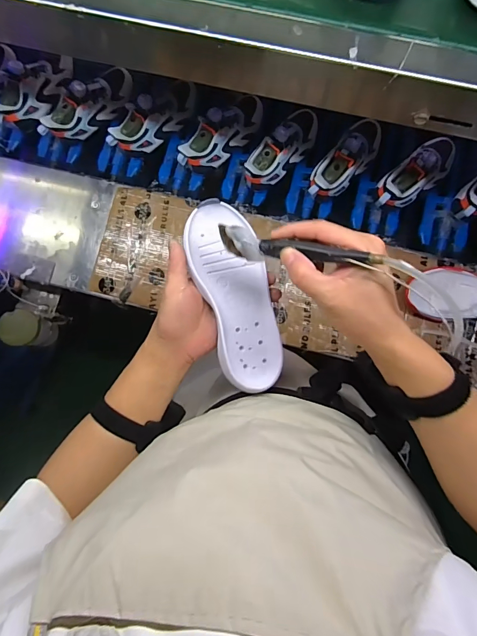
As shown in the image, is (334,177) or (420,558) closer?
(420,558)

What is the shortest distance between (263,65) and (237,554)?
771 mm

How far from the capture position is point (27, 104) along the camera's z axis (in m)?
0.684

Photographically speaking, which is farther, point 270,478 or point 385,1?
point 385,1

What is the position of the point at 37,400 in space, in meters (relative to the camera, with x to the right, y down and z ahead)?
(-0.670, 0.268, 1.249)

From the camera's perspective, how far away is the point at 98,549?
237 mm

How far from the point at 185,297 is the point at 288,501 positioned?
22.0cm

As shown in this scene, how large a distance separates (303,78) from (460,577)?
0.748m

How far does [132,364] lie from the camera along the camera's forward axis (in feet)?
1.382

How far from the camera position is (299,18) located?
1.114ft

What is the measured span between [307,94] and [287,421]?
0.629 metres

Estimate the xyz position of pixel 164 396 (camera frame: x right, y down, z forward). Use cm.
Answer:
(-8.5, 8.6, 42.9)

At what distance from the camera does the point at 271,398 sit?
41.4cm

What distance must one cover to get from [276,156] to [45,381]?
104.9 cm

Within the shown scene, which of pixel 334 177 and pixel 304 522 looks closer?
pixel 304 522

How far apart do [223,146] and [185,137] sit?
0.351 feet

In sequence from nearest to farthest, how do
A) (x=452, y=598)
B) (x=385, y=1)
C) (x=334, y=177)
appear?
(x=452, y=598)
(x=385, y=1)
(x=334, y=177)

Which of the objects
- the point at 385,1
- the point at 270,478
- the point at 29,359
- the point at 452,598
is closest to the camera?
the point at 452,598

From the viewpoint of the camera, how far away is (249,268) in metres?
0.425

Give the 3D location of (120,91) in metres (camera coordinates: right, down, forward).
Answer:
(-0.242, -0.465, 0.712)

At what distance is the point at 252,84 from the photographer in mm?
697

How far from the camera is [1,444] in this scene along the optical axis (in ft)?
4.062

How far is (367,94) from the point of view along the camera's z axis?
2.211ft
